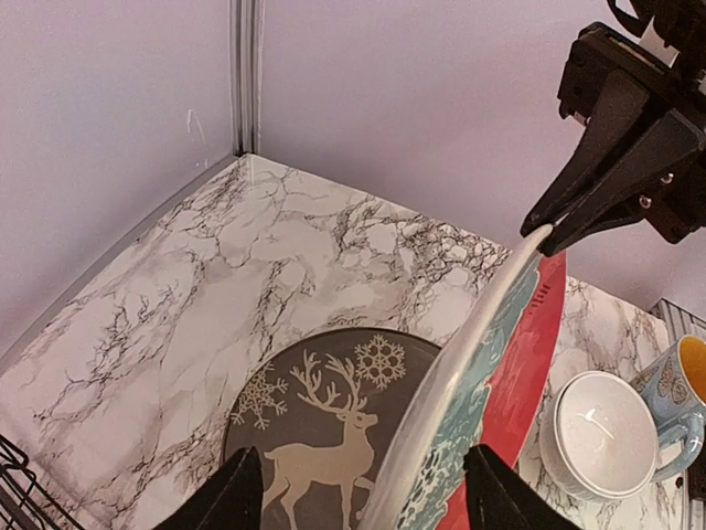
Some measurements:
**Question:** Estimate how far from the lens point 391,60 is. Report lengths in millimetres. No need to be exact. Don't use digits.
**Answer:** four hundred twenty millimetres

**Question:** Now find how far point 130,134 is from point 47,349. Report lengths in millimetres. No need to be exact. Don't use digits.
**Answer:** two hundred fifty-eight millimetres

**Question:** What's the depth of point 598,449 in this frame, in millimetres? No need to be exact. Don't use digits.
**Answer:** two hundred sixty-seven millimetres

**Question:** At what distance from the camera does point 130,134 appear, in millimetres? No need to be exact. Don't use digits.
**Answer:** three hundred sixty-one millimetres

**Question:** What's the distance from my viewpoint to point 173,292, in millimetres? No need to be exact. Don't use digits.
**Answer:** three hundred fifty-six millimetres

